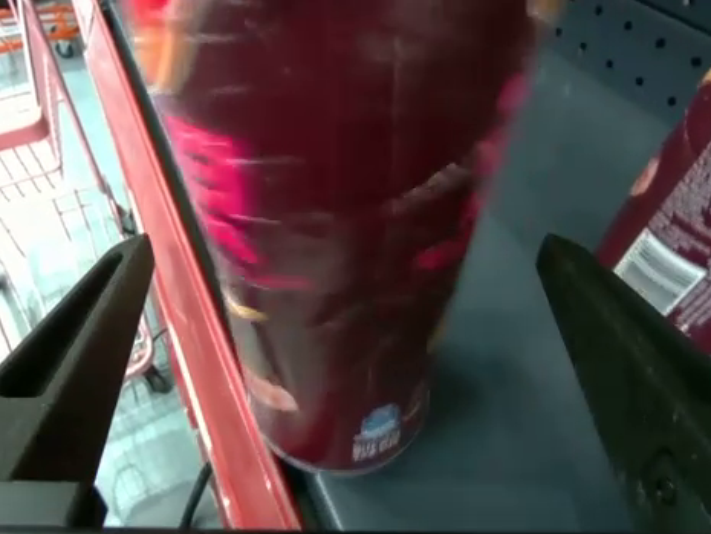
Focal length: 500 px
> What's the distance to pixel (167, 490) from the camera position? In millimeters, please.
approx. 943 millimeters
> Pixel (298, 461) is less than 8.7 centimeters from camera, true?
no
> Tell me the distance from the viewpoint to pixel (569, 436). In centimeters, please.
approx. 18.8 centimeters
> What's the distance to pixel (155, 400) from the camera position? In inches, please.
approx. 41.4 inches
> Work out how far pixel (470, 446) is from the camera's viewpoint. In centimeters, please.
approx. 18.2 centimeters
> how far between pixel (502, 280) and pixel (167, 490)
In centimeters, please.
approx. 93.6 centimeters
